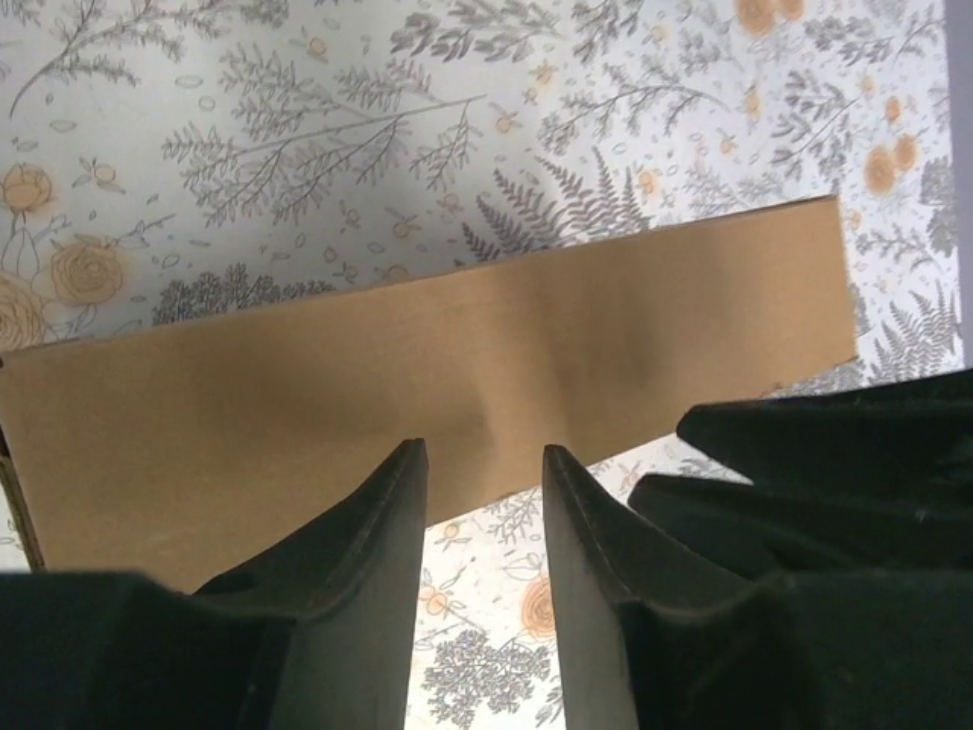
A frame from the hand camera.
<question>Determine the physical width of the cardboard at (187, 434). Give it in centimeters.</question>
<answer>Around 5.9 centimetres</answer>
